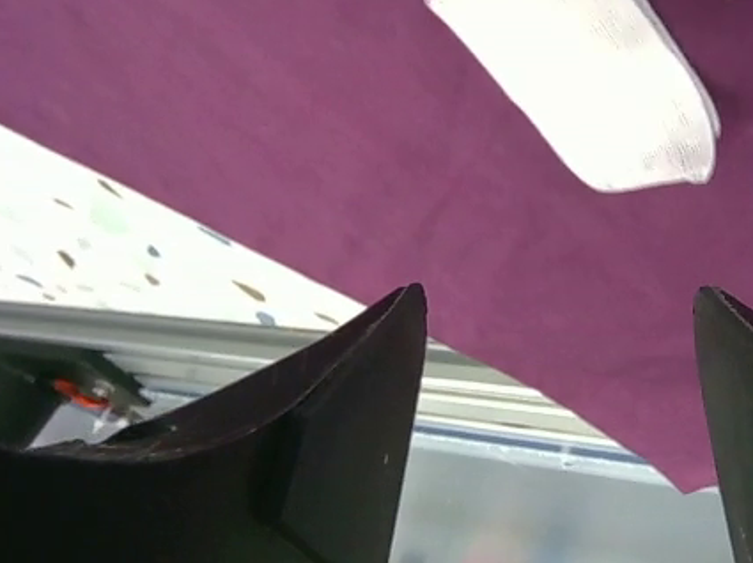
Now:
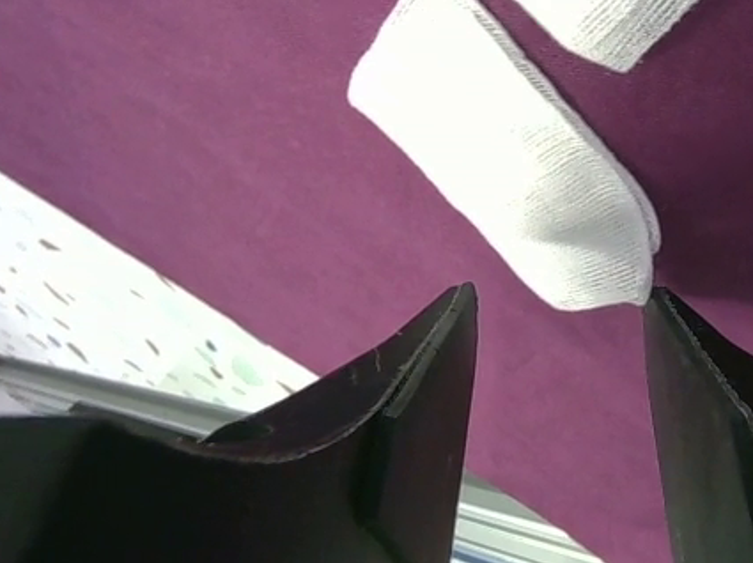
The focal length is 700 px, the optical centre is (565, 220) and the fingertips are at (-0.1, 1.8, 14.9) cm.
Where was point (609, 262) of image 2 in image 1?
[669, 150]
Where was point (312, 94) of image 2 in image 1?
out of view
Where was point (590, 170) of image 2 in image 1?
[666, 75]
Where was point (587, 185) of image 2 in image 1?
[659, 86]
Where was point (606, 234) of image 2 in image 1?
[671, 128]
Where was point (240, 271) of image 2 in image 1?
[223, 172]
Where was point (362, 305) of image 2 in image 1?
[372, 198]
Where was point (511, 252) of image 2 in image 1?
[560, 144]
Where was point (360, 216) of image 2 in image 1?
[397, 113]
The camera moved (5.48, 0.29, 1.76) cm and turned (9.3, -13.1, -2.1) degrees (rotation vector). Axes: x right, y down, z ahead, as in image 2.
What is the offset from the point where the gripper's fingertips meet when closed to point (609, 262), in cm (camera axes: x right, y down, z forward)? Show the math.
In image 1: (669, 150)
Lens distortion: small
Without the rotation = (669, 150) rotated by (-9.3, 13.1, 2.1) degrees = (842, 271)
Shift in x = 842 - 609 = 233 px
Pixels from centre = 842 - 565 = 277 px
Depth = (focal length * move right - pixels from centre * move ahead) / shift = (700 * 5.48 - 277 * 1.76) / 233 = (3836 - 487.52) / 233 = 3348.48 / 233 = 14.4 cm
Right of the camera = (x - centre x) * depth / focal length = (609 - 565) * 14.4 / 700 = 0.9 cm
Down from the camera = (y - centre y) * depth / focal length = (262 - 220) * 14.4 / 700 = 0.9 cm
Offset = (right, down, depth) - fingertips = (0.9, 0.9, 14.4) - (-0.1, 1.8, 14.9) = (1.0, -0.9, -0.5) cm
Would closing now pinch that exact spot? yes
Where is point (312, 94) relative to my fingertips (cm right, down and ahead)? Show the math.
In image 1: out of view, so can't triangulate
Depth by eye ≈ 16.3 cm
Right of the camera = (x - centre x) * depth / focal length = (312 - 565) * 16.3 / 700 = -5.9 cm
Down from the camera = (y - centre y) * depth / focal length = (94 - 220) * 16.3 / 700 = -2.9 cm
Offset = (right, down, depth) - fingertips = (-5.9, -2.9, 16.3) - (-0.1, 1.8, 14.9) = (-5.8, -4.7, 1.4) cm
Would closing now pinch that exact spot? no
